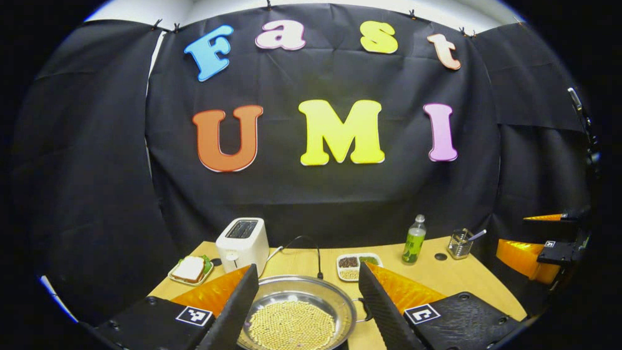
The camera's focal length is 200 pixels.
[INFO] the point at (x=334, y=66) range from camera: 70.4 centimetres
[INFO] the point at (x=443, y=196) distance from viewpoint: 79.9 centimetres
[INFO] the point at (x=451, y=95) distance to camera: 71.0 centimetres
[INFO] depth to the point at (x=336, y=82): 72.1 centimetres
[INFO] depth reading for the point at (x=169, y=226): 76.1 centimetres
